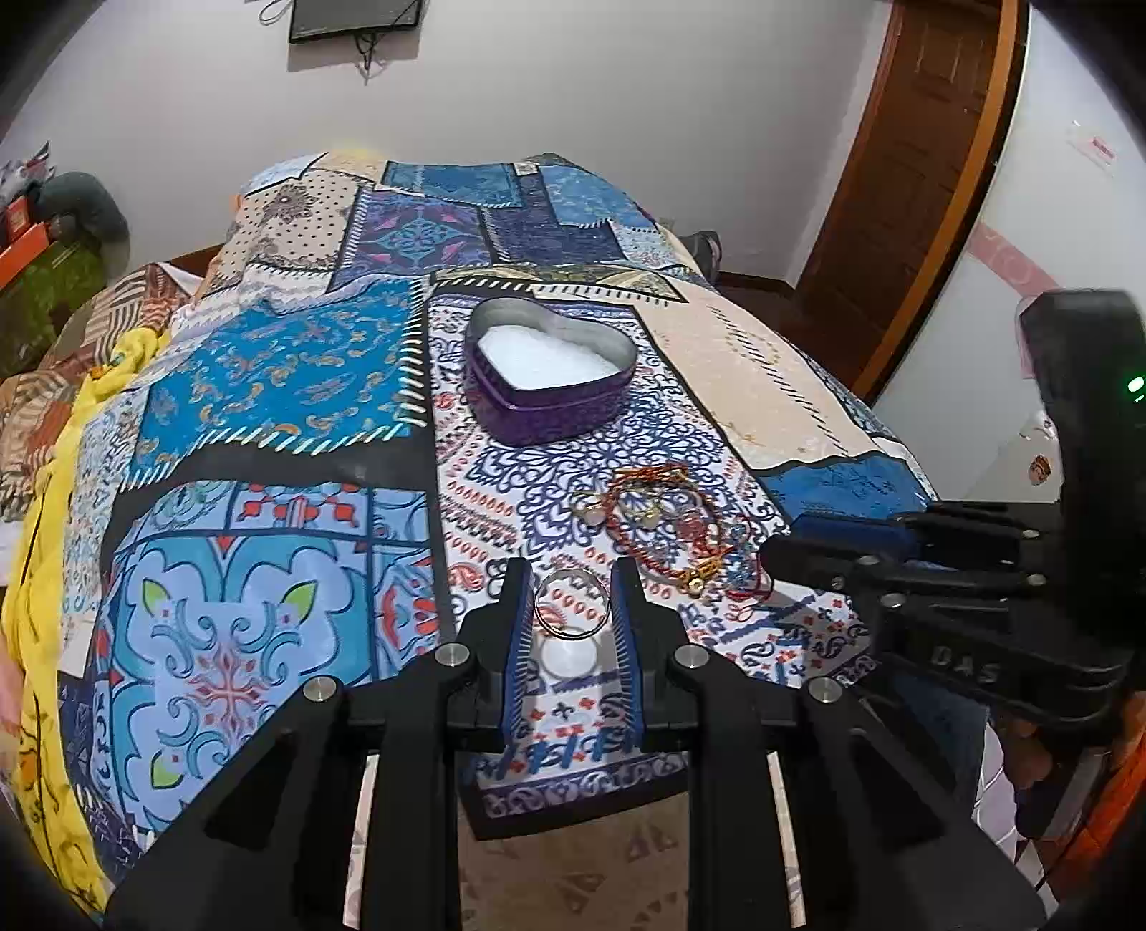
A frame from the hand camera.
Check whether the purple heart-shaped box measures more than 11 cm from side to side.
No
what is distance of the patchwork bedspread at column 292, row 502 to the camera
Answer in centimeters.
16.5
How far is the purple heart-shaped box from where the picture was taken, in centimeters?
20.6
